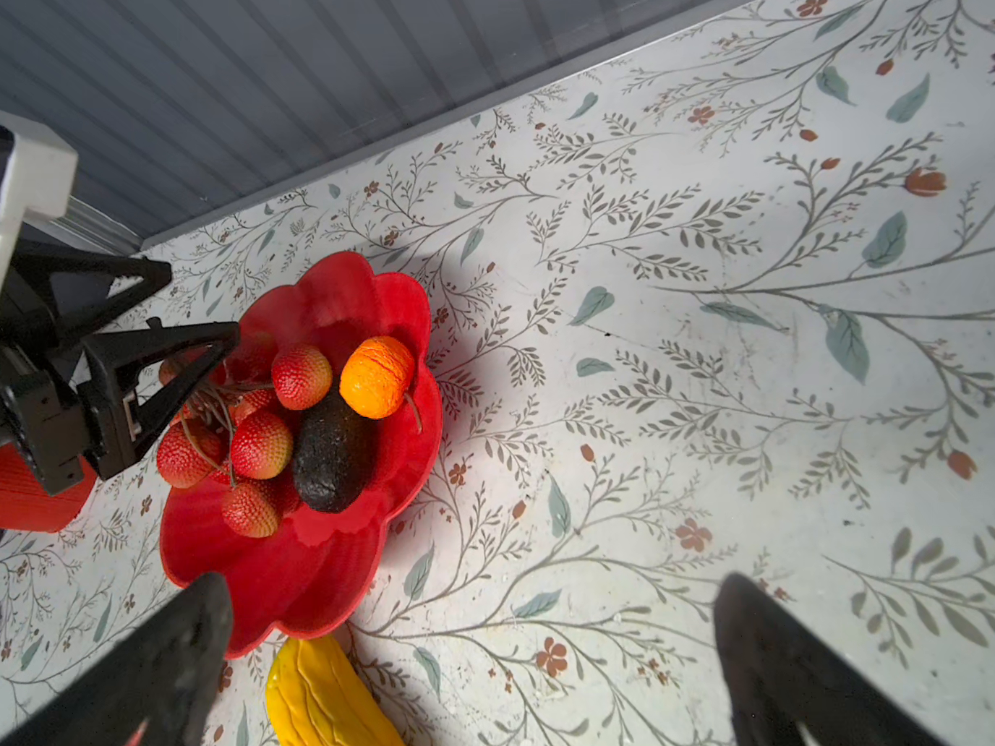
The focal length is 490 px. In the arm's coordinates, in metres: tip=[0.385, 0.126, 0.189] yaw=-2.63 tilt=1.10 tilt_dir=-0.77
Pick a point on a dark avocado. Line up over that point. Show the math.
Dark avocado: at (336, 438)
Spot straight below the gripper: (652, 625)
Gap right in the image ~ -0.169 m
Gap up in the image ~ 0.099 m
Image right, in the arm's axes = (cos(yaw), sin(yaw)) = (cos(-2.63), sin(-2.63)) = (-0.872, -0.490)
Image up, in the arm's axes = (-sin(yaw), cos(yaw)) = (0.490, -0.872)
Move = gap right * image right + gap up * image up = -0.169 * (-0.872, -0.490) + 0.099 * (0.490, -0.872) = (0.196, -0.004) m
New position = tip + move = (0.385, 0.126) + (0.196, -0.004) = (0.581, 0.122) m
Length of the move = sqrt(0.196**2 + (-0.004)**2) = 0.196 m
Lined up to begin with (within 0.02 m)? 0.196 >= 0.02, so no
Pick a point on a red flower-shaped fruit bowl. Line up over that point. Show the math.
Red flower-shaped fruit bowl: at (298, 577)
Spot straight below the gripper: (652, 625)
Gap right in the image ~ -0.218 m
Gap up in the image ~ 0.029 m
Image right, in the arm's axes = (cos(yaw), sin(yaw)) = (cos(-2.63), sin(-2.63)) = (-0.872, -0.490)
Image up, in the arm's axes = (-sin(yaw), cos(yaw)) = (0.490, -0.872)
Move = gap right * image right + gap up * image up = -0.218 * (-0.872, -0.490) + 0.029 * (0.490, -0.872) = (0.204, 0.082) m
New position = tip + move = (0.385, 0.126) + (0.204, 0.082) = (0.589, 0.208) m
Length of the move = sqrt(0.204**2 + 0.082**2) = 0.220 m
Lined up to begin with (within 0.02 m)? 0.220 >= 0.02, so no
